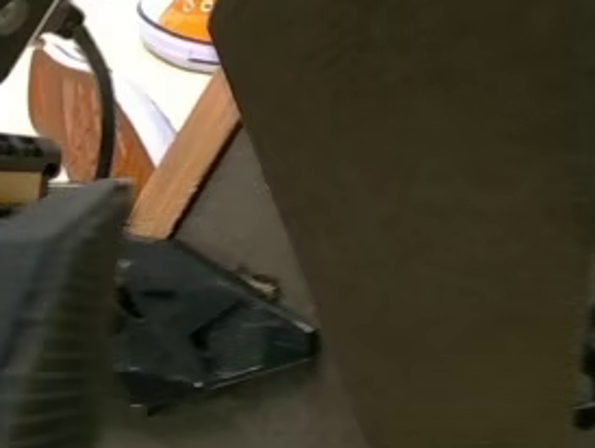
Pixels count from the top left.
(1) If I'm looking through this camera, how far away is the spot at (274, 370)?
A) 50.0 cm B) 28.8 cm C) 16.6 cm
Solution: C
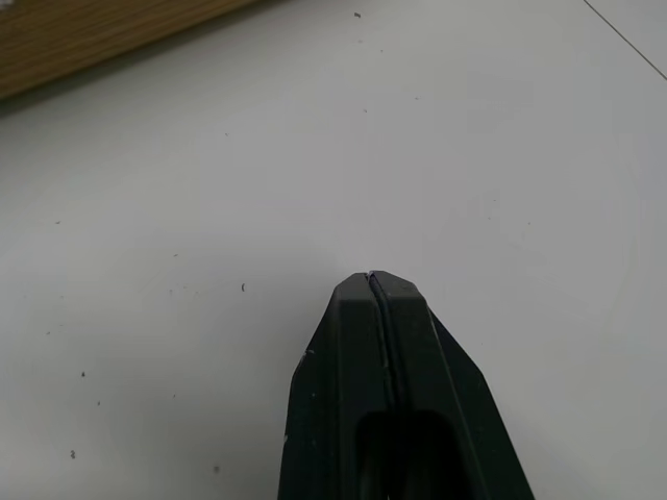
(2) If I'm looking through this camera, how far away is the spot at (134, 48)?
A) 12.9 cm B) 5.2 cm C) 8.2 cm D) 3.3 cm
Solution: A
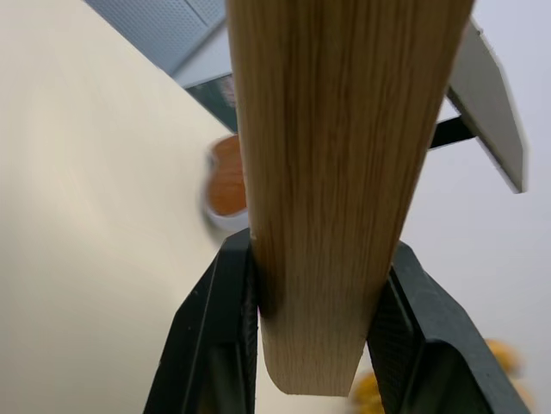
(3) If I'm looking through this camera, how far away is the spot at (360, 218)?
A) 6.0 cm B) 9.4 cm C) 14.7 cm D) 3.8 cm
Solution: A
